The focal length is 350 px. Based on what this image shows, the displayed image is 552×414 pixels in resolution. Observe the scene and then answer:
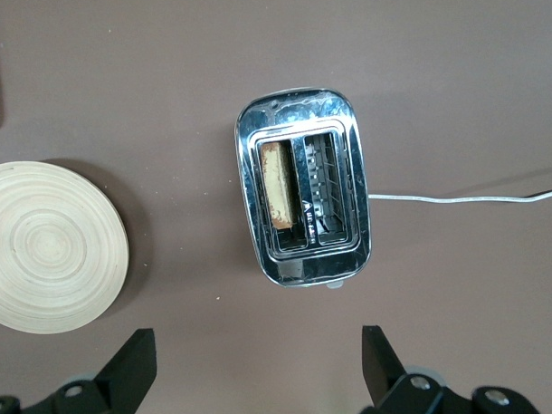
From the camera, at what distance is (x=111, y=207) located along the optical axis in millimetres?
580

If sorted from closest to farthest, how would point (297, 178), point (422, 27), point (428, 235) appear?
point (297, 178) < point (422, 27) < point (428, 235)

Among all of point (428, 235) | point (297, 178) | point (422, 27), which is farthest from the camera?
point (428, 235)

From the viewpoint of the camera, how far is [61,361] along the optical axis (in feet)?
2.214

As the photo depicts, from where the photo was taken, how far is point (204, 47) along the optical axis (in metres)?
0.572

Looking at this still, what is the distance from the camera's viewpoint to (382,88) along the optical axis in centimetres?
58.2

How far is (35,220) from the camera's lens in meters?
0.599

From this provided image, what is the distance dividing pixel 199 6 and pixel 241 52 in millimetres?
96

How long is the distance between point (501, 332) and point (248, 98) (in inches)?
25.41

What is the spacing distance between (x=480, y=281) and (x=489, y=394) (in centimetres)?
64.1

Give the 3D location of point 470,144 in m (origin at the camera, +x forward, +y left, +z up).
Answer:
(0.599, -0.338, 0.109)

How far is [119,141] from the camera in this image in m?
0.600

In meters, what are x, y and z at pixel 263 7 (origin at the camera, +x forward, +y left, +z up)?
(0.561, 0.020, 0.322)

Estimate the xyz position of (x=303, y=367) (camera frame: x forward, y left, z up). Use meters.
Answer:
(0.675, -0.053, -0.310)

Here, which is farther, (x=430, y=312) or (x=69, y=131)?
(x=430, y=312)

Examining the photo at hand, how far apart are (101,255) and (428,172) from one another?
23.07 inches

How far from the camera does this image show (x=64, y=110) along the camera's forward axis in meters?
0.591

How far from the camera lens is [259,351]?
0.669m

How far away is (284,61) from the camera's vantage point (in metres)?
0.575

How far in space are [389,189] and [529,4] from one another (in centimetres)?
37.3

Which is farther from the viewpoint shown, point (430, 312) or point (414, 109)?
point (430, 312)

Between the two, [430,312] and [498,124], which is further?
[430,312]

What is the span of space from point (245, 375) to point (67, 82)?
0.613 meters
